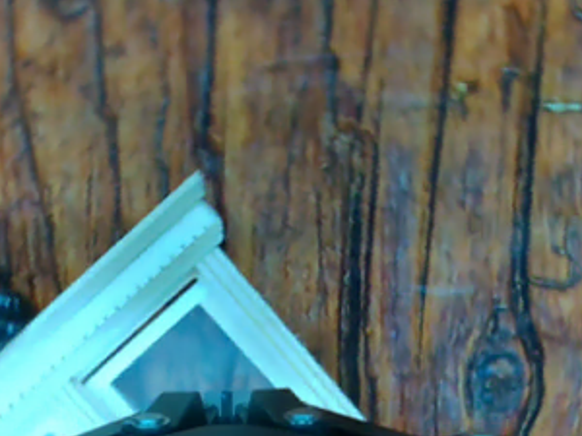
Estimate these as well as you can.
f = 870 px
From the viewpoint of this photo, the spot at pixel <123, 175> is 11 inches away.
The spot at pixel <348, 70> appears at a camera distance of 11 inches.
The range from the camera to the spot at pixel <307, 204> is 11 inches.
As the crow flies, the spot at pixel <105, 14> to the spot at pixel <123, 175> is 2 inches.
From where the picture was taken, the spot at pixel <466, 190> is about 11 inches away.
